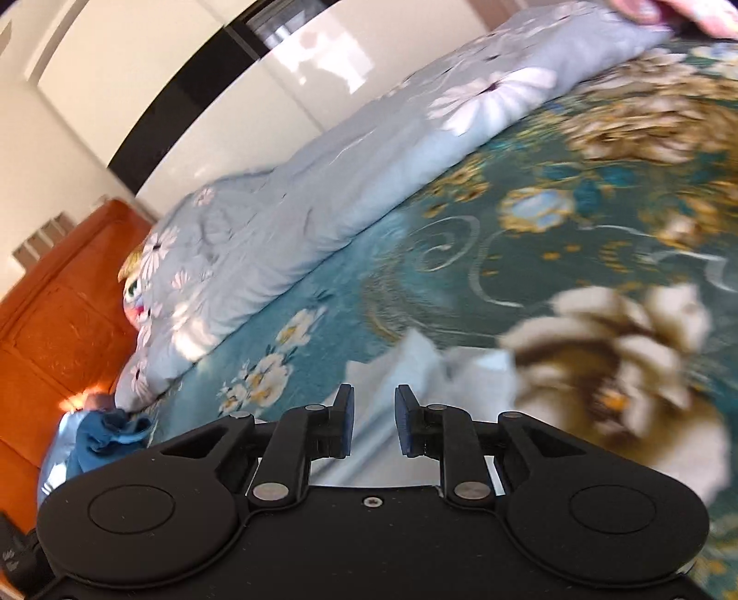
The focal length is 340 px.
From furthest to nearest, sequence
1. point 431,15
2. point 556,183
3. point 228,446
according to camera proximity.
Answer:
point 431,15
point 556,183
point 228,446

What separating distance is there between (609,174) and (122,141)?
2175mm

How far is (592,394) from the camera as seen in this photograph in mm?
159

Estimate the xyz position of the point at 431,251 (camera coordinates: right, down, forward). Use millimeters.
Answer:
(60, -59, 356)

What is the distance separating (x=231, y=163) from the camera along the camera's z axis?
5.234ft

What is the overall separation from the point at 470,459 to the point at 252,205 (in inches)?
52.00

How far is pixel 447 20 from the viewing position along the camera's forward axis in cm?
124.5

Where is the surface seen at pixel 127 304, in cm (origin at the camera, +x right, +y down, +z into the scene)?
(-93.5, -1.4, 106.0)

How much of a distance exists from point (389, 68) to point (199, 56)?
3.179 ft

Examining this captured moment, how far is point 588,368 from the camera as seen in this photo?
0.559 ft

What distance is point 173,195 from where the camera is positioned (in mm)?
1649

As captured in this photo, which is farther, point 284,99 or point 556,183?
point 284,99

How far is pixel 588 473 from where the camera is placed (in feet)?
0.178

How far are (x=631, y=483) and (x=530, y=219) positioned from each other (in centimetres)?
27.8

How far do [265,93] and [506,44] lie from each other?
1327 mm

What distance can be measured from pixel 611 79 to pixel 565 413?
501 mm

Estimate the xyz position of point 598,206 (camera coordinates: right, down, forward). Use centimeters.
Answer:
(18.8, -8.6, 23.6)

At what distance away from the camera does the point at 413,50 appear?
1.346m

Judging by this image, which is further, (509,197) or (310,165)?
(310,165)

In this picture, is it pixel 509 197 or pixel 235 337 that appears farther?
pixel 235 337

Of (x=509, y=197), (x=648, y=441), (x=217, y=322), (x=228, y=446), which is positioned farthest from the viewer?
(x=217, y=322)

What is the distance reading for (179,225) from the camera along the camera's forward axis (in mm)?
1099

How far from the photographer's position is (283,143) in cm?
157.4
